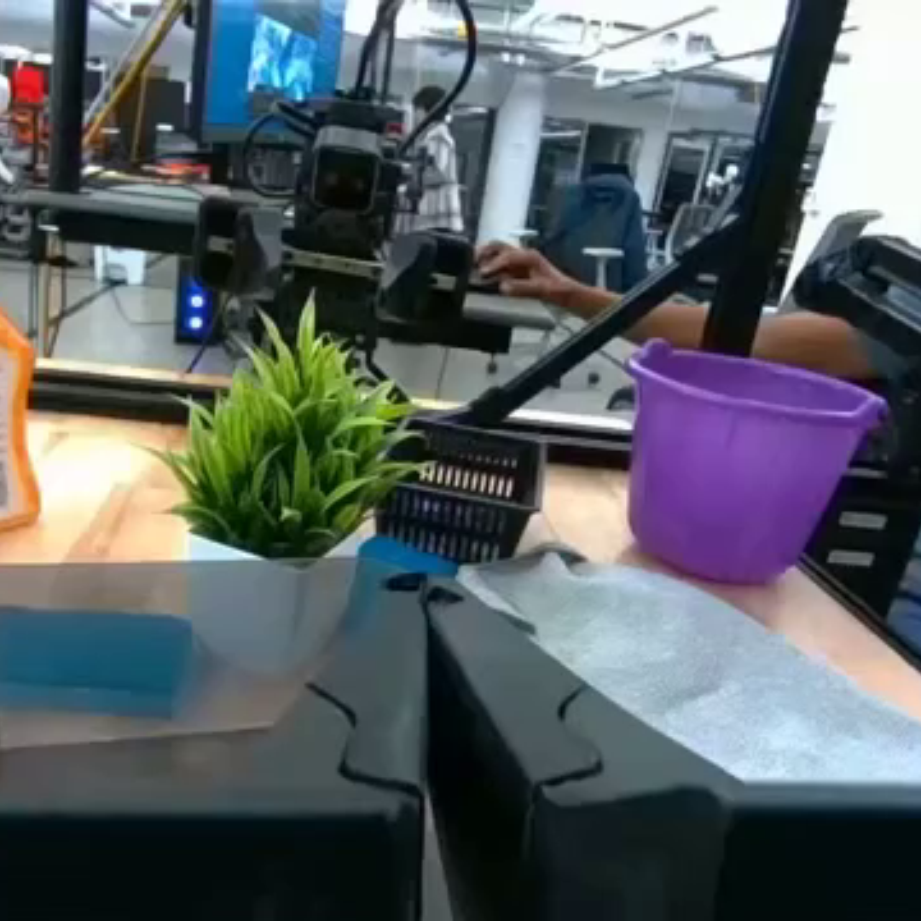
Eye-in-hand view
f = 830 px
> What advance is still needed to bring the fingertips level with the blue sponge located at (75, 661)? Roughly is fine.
18 centimeters
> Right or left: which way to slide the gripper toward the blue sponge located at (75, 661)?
left
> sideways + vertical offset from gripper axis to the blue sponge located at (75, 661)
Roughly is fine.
left by 12 centimeters, down by 13 centimeters
